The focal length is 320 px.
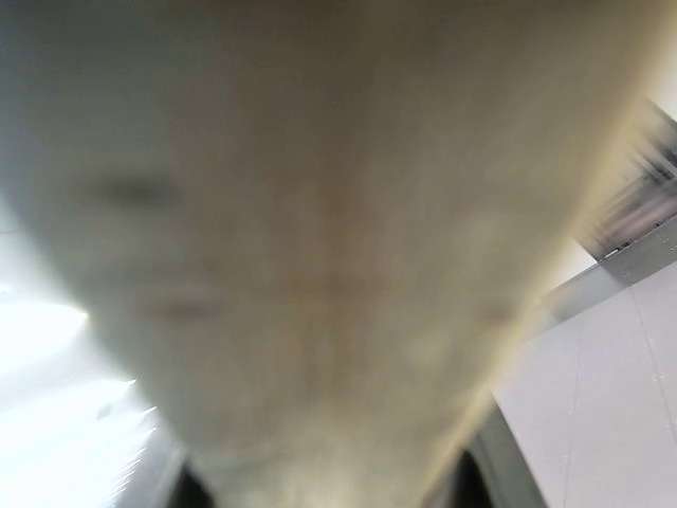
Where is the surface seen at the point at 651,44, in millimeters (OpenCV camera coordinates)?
(51, -37, 50)

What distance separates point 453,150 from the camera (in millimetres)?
48

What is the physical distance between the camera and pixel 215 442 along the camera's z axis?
0.164 feet

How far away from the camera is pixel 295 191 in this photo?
48 millimetres

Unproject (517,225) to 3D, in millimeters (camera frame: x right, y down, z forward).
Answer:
(27, -7, 48)

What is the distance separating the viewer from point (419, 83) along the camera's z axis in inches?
1.89

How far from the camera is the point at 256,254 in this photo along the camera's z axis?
0.157ft

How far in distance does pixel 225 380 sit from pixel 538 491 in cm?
4.9

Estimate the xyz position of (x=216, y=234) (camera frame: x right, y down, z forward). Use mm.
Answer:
(-18, -6, 48)

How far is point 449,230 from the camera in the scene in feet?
0.159

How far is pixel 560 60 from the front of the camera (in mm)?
48

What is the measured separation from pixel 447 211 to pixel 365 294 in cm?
1.8

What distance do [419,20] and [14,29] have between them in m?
0.080

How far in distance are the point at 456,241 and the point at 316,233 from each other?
0.069ft

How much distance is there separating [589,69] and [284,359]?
64 mm

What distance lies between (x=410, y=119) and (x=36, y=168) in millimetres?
59

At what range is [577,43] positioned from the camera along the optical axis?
0.159 ft

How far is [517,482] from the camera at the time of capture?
0.143 feet
